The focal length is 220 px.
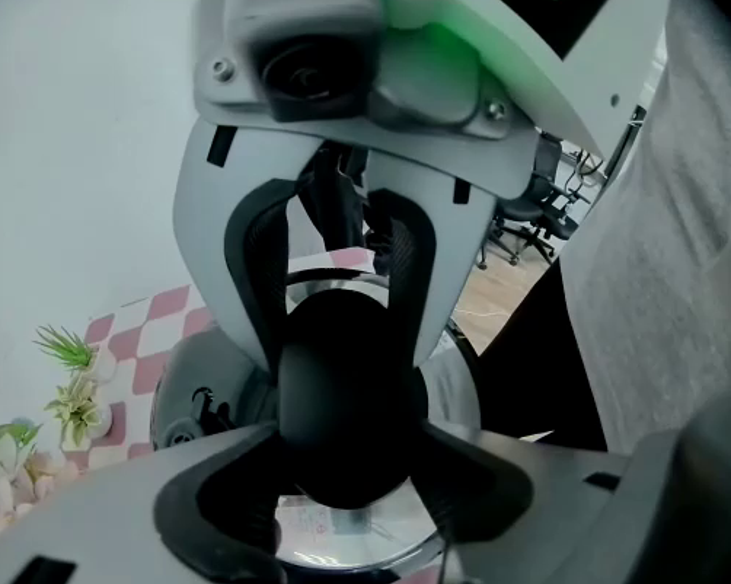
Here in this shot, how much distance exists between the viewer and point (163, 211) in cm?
36.9

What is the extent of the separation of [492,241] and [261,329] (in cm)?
203.5

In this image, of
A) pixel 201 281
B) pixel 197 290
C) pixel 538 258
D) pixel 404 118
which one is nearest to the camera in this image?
pixel 404 118

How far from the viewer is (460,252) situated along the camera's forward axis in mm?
77

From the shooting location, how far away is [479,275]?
1.52 meters

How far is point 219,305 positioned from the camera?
7.4 cm

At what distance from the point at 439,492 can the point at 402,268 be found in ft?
0.33

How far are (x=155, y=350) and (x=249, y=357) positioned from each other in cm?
30.1

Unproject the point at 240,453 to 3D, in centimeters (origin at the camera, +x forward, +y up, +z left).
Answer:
(5.8, -5.7, 4.4)

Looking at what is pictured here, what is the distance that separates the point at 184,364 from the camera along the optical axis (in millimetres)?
108

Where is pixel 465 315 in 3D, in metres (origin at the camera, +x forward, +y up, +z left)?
(1.274, -0.132, -0.601)

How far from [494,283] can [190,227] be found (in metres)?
1.73

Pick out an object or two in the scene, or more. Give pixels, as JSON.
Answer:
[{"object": "lid", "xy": [342, 546]}]

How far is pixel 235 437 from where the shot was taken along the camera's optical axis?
0.07m

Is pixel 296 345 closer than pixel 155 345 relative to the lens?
Yes

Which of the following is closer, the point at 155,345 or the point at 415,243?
the point at 415,243

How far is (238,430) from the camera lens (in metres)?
0.08

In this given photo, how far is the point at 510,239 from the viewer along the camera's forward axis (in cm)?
184.6
